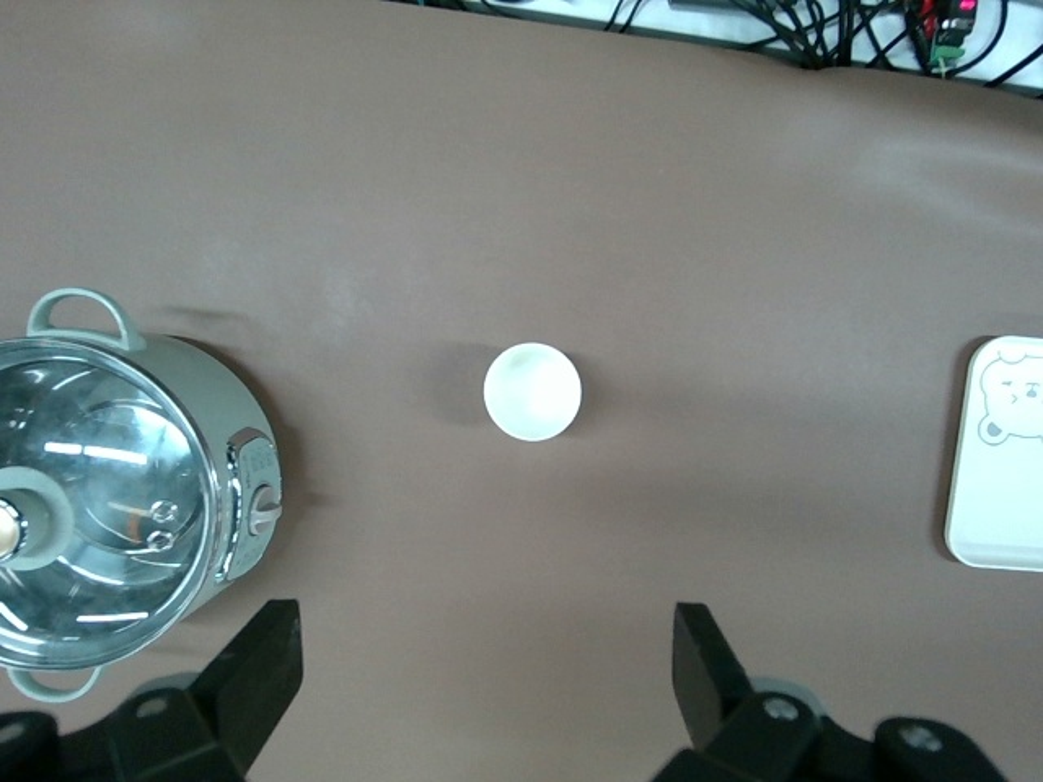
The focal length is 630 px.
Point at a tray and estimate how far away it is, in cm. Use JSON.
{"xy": [1003, 456], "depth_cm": 59.6}
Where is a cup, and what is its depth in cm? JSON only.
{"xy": [532, 391], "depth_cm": 51.6}
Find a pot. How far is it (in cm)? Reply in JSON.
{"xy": [114, 489], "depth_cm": 52.4}
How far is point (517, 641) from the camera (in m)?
0.602
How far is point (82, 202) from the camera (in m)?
0.558
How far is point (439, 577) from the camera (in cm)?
59.6
